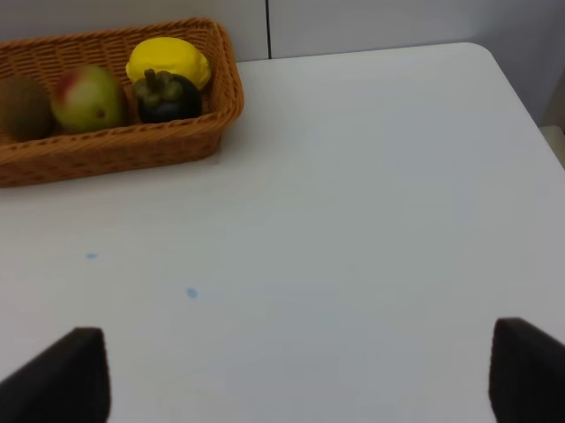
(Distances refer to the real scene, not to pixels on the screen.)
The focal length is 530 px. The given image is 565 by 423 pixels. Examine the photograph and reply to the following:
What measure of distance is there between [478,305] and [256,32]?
0.414m

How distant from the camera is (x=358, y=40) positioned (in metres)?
0.663

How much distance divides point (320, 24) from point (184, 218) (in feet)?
1.010

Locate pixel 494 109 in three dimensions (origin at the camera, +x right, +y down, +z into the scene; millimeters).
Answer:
(230, -114, 580)

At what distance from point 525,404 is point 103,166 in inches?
19.06

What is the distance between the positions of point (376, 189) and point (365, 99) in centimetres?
14.0

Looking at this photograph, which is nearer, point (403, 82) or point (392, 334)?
point (392, 334)

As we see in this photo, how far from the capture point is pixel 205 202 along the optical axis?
0.505m

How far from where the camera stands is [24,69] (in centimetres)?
60.9

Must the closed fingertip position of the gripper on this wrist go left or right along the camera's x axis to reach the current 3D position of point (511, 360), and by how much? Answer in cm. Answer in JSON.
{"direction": "right", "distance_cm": 4.1}

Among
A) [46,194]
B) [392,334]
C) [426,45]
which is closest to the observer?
[392,334]

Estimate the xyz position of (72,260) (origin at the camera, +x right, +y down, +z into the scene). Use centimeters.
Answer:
(-18.2, 3.9, 46.5)

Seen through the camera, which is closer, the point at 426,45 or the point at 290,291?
the point at 290,291

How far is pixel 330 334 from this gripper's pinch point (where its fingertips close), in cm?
29.7

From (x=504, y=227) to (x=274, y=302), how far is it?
215mm

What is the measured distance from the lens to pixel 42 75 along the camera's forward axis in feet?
2.020

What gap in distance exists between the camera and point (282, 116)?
23.04 inches

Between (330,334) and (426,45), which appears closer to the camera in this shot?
(330,334)

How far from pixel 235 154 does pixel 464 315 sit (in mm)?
270

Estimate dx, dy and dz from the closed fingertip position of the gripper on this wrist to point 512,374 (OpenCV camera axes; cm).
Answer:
(4.2, 0.1, -1.2)

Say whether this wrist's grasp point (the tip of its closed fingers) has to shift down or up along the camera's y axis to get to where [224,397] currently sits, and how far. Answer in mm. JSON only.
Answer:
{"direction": "down", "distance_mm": 99}

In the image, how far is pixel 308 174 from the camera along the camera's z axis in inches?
20.64

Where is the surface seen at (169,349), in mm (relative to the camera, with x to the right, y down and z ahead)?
(-86, 102, 405)

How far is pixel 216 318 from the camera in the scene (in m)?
0.421

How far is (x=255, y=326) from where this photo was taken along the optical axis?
0.415 meters

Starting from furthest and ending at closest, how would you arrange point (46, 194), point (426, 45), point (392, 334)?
point (426, 45) → point (46, 194) → point (392, 334)

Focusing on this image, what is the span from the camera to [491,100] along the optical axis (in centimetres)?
58.9
